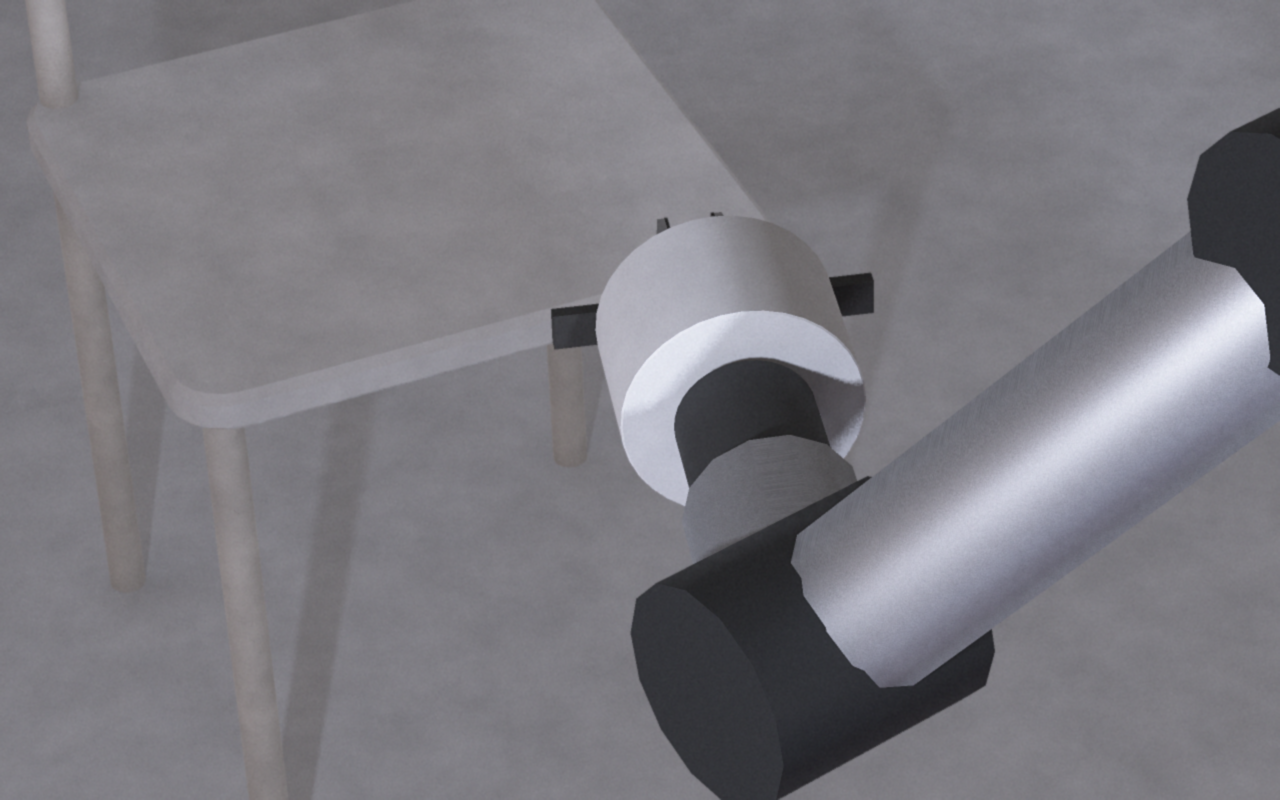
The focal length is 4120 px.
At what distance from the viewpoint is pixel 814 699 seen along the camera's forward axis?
1257 mm

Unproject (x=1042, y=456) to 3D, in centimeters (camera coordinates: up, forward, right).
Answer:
(-1.7, 120.5, 11.8)

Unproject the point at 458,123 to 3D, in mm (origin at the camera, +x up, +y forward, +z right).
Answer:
(199, 2964, -131)

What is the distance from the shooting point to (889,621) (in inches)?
49.25

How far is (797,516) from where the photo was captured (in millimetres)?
1301

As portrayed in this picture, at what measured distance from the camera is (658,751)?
3107mm

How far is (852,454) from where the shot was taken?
338.6 centimetres

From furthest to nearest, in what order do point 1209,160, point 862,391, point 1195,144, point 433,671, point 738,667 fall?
1. point 1195,144
2. point 433,671
3. point 862,391
4. point 738,667
5. point 1209,160

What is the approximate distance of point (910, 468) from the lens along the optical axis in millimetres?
1243

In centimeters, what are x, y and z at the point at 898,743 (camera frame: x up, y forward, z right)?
(-25.9, 310.5, 19.5)

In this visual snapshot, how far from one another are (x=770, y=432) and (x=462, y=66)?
170.1 cm

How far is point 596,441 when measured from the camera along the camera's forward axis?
341.1cm

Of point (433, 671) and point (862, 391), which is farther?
point (433, 671)

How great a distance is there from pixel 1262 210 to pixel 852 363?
280 mm

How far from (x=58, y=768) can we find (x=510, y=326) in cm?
59.1

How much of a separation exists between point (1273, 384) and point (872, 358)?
232.1 cm

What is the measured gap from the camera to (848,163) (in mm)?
3722

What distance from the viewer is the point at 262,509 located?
132.08 inches

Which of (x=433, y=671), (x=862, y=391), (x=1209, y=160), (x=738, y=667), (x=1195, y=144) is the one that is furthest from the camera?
(x=1195, y=144)

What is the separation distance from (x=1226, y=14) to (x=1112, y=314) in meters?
2.76

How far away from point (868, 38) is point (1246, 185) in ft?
9.07

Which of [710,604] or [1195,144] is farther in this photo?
[1195,144]
